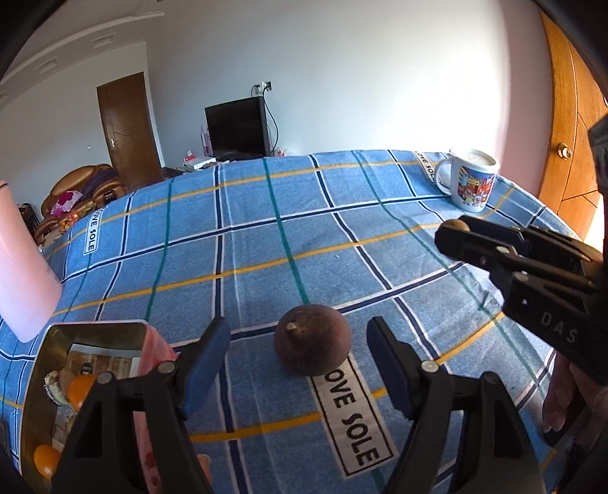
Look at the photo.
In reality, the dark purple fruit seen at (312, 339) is 50 mm wide.
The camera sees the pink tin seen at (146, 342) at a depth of 119 mm.
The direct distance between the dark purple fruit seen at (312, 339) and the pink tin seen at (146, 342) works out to 106 mm.
